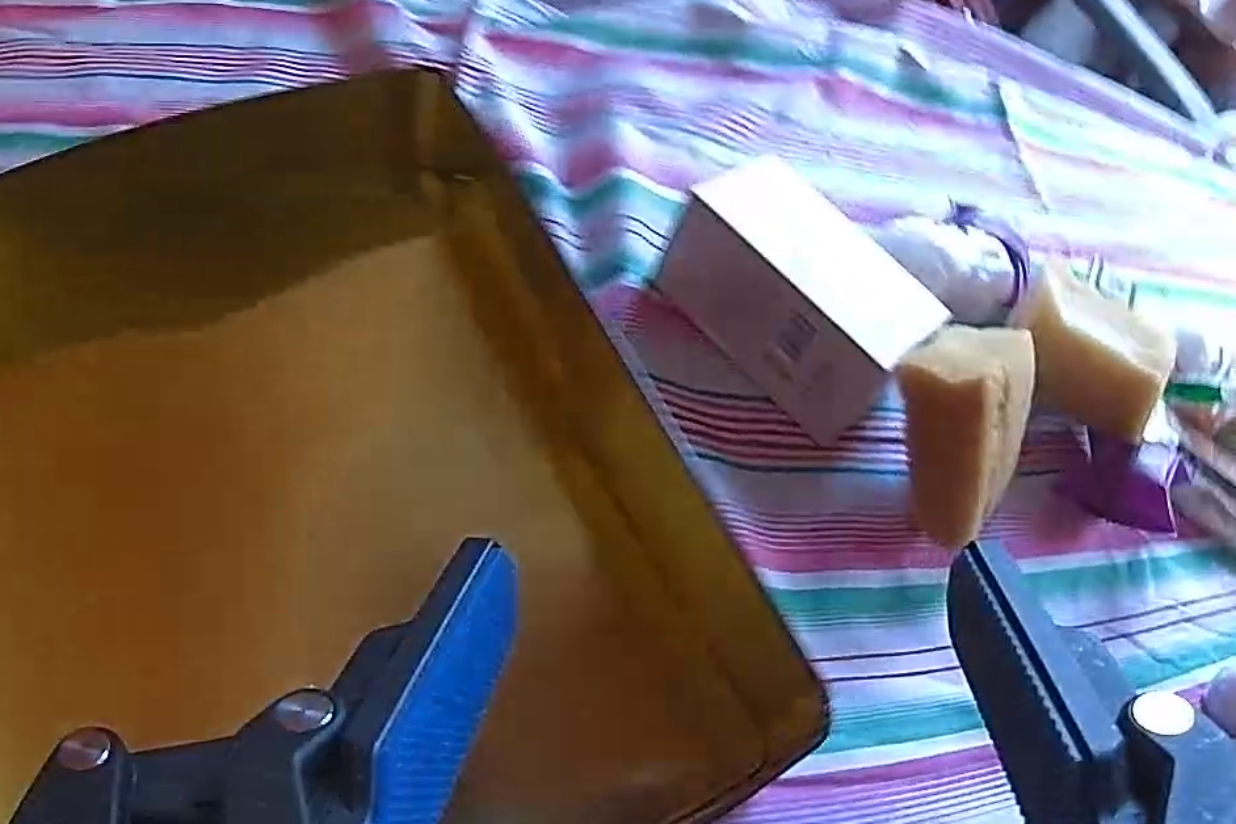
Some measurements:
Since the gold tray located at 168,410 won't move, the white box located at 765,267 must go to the left in the image to meet it.
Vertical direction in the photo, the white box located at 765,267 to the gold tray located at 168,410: down.
